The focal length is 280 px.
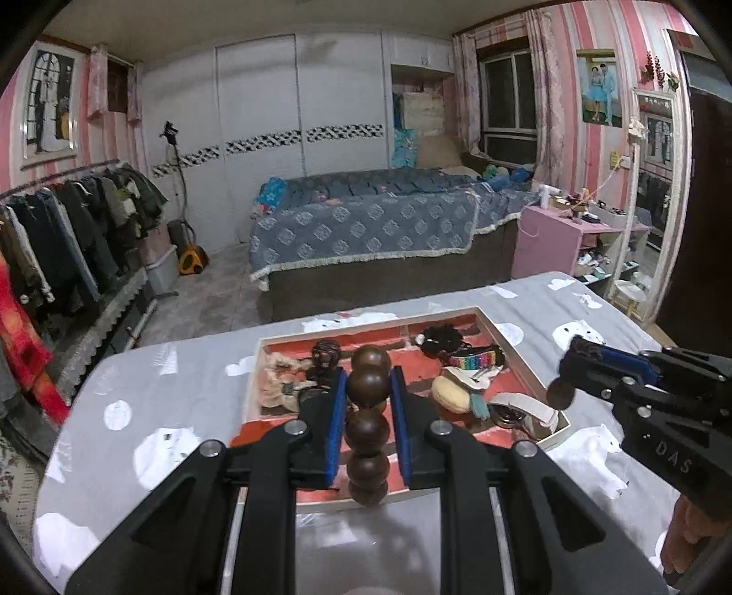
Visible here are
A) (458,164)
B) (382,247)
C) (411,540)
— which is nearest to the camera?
(411,540)

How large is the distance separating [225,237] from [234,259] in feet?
1.516

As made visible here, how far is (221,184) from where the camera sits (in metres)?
2.729

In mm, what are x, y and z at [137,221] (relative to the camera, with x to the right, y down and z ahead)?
(-1743, -604, 1564)

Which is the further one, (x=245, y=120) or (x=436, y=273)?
(x=245, y=120)

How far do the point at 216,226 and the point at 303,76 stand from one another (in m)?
2.029

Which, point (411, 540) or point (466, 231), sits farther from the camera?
point (466, 231)

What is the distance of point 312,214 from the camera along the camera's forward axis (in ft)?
4.282

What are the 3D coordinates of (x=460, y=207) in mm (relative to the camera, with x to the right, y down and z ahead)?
(541, -532, 1494)

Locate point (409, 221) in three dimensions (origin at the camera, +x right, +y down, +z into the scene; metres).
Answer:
(0.232, -0.419, 1.452)

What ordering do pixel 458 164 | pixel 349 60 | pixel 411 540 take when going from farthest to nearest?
pixel 458 164
pixel 349 60
pixel 411 540

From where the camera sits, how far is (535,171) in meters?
1.924

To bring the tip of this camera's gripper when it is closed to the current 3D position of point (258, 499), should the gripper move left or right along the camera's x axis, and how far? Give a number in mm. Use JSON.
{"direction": "left", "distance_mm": 23}

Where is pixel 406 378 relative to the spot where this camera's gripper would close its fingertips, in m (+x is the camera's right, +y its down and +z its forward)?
(0.051, 0.063, 0.211)

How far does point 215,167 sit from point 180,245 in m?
0.966

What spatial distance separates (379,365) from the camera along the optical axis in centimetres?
12.1

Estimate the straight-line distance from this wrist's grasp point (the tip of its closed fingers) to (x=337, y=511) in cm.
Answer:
17.4

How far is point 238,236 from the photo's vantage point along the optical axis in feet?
10.056

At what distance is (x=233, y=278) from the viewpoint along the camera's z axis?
2.394m

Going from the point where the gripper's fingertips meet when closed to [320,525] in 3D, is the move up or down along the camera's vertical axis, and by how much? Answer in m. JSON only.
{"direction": "down", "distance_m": 0.167}

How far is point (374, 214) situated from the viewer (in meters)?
1.385

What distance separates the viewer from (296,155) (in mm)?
2839

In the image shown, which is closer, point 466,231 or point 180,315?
point 466,231

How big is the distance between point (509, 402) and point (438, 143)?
3629 millimetres

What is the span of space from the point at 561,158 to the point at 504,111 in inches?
47.92

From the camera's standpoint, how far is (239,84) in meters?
2.206

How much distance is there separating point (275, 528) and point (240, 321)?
195.4 centimetres
